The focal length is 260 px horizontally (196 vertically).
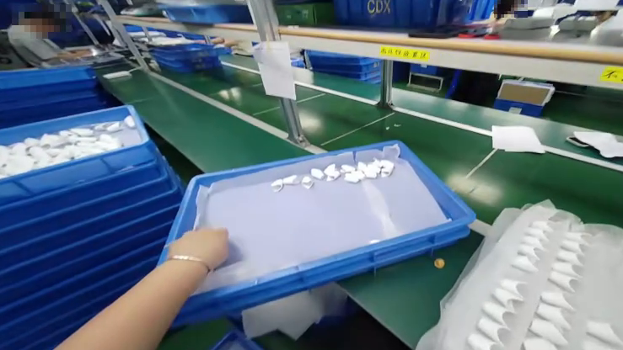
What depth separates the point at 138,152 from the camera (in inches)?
28.77

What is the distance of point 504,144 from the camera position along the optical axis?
33.41 inches

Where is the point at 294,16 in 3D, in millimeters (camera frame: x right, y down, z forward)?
(-62, -712, 802)

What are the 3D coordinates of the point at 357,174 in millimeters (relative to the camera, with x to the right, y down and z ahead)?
(130, -4, 714)

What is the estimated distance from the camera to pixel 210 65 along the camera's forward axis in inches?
87.97

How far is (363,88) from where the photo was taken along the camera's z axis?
1734 mm

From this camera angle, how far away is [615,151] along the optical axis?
2.335 ft

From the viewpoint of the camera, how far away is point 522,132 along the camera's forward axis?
88.5 cm

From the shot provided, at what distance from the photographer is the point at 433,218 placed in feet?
1.836

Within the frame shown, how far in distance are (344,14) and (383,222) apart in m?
0.769

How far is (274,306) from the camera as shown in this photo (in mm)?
959

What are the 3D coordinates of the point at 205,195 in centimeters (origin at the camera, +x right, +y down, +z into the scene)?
(-24.6, 5.4, 75.0)

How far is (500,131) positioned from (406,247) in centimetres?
81.3

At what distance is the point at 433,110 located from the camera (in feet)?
8.359

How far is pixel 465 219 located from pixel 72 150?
3.253ft
